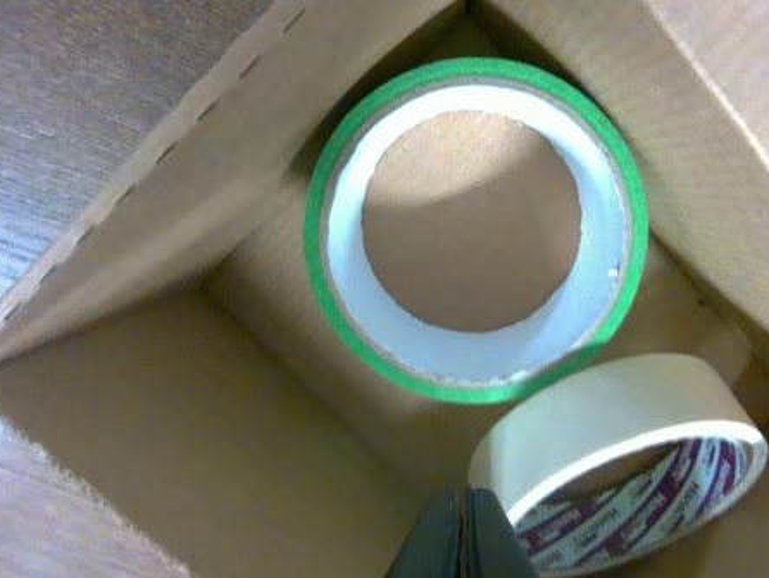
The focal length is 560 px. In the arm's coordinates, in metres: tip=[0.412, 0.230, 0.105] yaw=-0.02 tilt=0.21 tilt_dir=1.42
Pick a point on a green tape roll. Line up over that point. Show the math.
Green tape roll: pixel (461, 368)
Where the gripper would land: (459, 364)
Gap right in the picture: about 0.000 m
Gap up in the picture: about -0.003 m
Picture right, in the arm's axes = (cos(yaw), sin(yaw)) = (cos(-0.02), sin(-0.02)) = (1.000, -0.020)
Picture up, in the arm's axes = (-sin(yaw), cos(yaw)) = (0.020, 1.000)
Move = gap right * picture right + gap up * picture up = 0.000 * (1.000, -0.020) + (-0.003) * (0.020, 1.000) = (0.000, -0.003) m
Target = tip + move = (0.412, 0.230) + (0.000, -0.003) = (0.412, 0.227) m
Length of the move = sqrt(0.000^2 + (-0.003)^2) = 0.003 m
Lined up already (within 0.02 m)? 0.003 < 0.02, so yes
